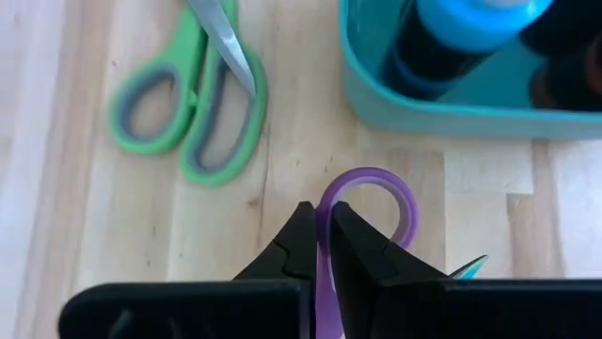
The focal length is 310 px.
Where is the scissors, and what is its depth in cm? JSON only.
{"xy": [193, 53], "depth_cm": 15.3}
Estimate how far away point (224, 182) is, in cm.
15.0
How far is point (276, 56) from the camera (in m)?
0.161
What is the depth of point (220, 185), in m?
0.153
